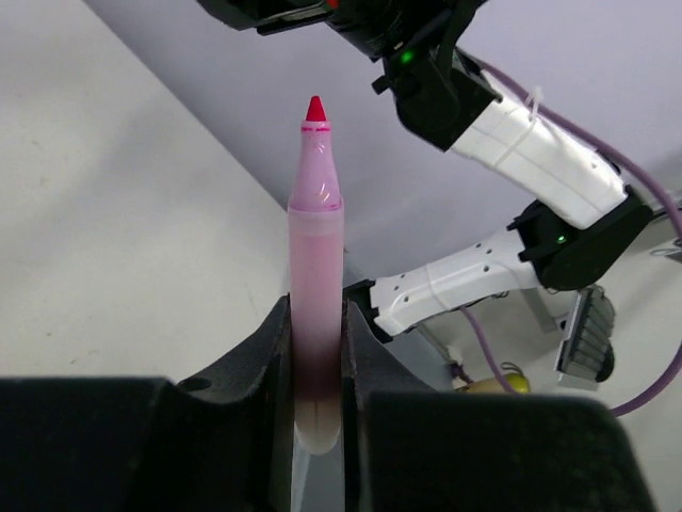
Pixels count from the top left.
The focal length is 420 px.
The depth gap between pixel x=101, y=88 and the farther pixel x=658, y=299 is 41 centimetres.
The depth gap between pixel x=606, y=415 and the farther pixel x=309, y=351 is 8 centimetres.
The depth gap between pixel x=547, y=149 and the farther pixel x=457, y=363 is 71 centimetres.
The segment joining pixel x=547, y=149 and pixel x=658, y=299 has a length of 86 centimetres.
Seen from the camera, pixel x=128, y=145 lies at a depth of 54 centimetres.
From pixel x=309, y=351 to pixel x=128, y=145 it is 53 centimetres.
